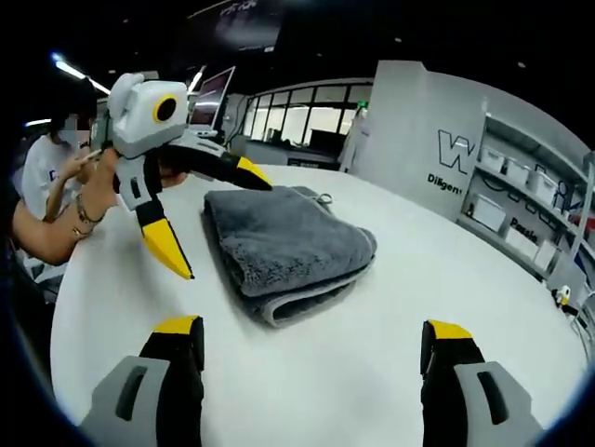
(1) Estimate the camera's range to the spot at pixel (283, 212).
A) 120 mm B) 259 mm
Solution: B
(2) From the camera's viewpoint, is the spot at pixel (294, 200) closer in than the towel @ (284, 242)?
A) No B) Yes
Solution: A
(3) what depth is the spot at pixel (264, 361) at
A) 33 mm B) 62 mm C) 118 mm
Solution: C
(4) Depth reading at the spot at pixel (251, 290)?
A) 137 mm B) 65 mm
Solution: A
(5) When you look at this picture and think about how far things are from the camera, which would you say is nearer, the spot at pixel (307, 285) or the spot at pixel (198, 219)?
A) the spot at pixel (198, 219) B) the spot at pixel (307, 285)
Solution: B
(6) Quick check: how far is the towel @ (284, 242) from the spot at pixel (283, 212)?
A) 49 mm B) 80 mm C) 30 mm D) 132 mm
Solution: B
